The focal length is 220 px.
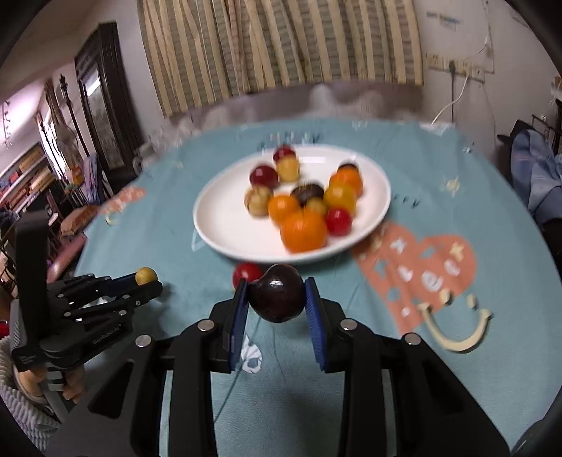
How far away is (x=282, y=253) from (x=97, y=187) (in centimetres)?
199.5

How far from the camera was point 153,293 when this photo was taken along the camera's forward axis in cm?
18.7

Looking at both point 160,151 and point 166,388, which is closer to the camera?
point 166,388

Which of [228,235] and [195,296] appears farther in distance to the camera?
[228,235]

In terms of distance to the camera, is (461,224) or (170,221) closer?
(461,224)

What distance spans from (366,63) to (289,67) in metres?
0.335

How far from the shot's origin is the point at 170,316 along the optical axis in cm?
19.3

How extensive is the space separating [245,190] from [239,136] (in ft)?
1.112

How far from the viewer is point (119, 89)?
98.0 centimetres

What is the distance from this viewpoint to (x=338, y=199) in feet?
0.758

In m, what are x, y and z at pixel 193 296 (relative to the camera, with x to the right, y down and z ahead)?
(-0.090, 0.071, 0.208)

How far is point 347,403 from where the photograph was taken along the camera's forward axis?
41 millimetres

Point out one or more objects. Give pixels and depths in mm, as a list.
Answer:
- white oval plate (225, 225): 281 mm
- bench (457, 176): 257 mm
- dark purple round plum (278, 299): 106 mm

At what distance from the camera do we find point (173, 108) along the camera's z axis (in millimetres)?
1079

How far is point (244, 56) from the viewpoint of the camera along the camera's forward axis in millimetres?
730

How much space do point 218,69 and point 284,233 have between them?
1039mm

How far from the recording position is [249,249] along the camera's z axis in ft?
0.788

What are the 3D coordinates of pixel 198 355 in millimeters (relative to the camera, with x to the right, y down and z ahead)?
(-25, 40, 57)
